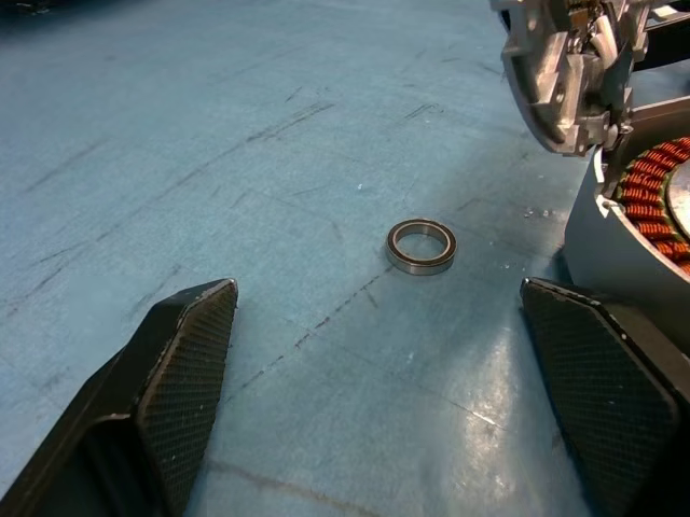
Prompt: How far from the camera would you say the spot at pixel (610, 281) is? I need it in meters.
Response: 0.088

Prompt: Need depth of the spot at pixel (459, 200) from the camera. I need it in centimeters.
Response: 14.1

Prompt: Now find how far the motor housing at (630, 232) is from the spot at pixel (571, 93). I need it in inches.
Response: 1.2

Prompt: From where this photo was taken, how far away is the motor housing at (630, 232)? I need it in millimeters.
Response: 80

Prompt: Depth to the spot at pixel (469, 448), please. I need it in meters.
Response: 0.085

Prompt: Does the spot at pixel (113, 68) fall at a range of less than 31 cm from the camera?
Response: Yes

